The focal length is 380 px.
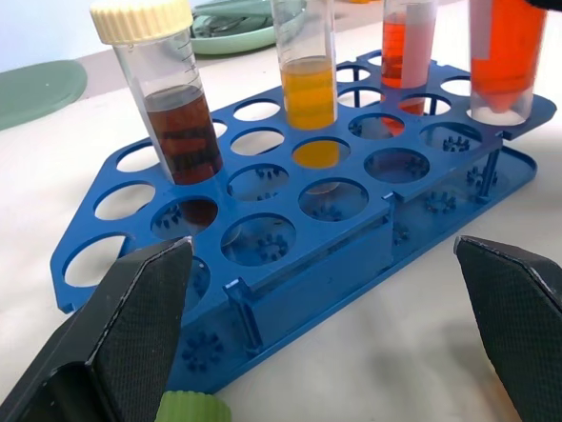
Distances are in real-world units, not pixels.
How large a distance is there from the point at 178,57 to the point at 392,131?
117mm

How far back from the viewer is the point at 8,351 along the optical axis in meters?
0.170

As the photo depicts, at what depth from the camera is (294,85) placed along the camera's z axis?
0.189 m

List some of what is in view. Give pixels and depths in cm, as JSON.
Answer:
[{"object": "green cap", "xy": [190, 418], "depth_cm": 10.7}]

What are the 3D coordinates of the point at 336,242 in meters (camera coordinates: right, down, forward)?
(0.020, 0.012, 0.139)

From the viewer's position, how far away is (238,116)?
0.291 meters

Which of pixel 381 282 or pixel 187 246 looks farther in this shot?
pixel 381 282

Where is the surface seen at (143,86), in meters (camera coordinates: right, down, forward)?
(-0.053, -0.048, 0.147)

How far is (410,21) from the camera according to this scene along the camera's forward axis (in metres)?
0.201

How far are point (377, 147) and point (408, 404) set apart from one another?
110 millimetres

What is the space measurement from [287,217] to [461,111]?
0.379 ft

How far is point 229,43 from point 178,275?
412mm

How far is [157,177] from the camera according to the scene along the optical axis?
0.184 metres

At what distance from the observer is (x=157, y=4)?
130 mm

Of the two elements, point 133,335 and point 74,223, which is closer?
point 133,335

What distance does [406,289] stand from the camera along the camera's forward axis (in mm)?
164

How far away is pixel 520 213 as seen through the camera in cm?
18.9
